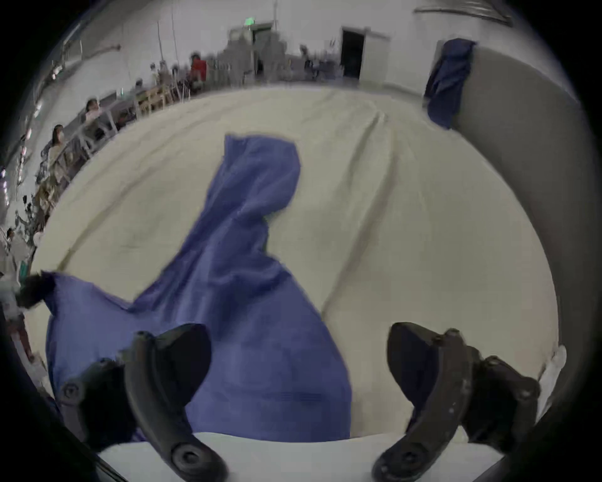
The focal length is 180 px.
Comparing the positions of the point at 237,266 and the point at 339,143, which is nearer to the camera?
the point at 237,266

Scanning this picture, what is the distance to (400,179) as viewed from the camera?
0.249 meters

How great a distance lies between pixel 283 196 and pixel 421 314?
0.202 m

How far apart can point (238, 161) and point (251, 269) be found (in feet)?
0.583

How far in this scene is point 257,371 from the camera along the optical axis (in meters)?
0.114

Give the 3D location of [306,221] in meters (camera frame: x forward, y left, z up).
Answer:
(0.196, -0.006, 0.022)

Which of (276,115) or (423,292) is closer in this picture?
(423,292)

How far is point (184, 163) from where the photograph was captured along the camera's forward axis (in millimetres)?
267

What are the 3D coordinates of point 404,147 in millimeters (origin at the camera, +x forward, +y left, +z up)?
(320, -233, 210)

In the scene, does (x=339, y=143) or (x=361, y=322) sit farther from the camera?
(x=339, y=143)

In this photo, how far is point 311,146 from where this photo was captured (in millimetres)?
290

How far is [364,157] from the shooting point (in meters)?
0.276

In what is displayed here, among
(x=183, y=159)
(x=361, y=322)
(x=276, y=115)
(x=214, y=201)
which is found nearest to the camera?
(x=361, y=322)

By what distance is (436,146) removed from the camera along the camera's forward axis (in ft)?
1.173

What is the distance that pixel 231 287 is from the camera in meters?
0.143

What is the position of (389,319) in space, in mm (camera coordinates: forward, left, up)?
(140, -81, -71)

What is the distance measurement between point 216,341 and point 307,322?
0.078 m

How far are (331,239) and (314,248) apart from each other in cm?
2.1

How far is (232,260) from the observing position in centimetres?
15.9

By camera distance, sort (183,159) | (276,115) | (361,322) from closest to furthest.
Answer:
1. (361,322)
2. (183,159)
3. (276,115)

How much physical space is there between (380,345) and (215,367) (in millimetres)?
133

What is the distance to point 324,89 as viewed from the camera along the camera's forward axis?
65.4cm

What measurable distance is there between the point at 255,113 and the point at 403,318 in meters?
0.556
